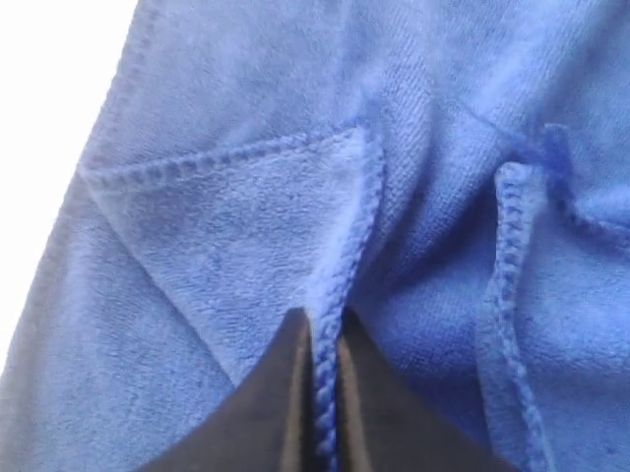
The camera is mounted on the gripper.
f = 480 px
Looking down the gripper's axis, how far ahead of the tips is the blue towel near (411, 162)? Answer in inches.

0.6 in.

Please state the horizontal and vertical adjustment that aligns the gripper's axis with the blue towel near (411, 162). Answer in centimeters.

Right: 2.3 cm, then up: 4.2 cm.

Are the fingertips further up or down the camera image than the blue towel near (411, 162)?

Down.

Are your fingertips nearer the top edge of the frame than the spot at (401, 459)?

Yes.

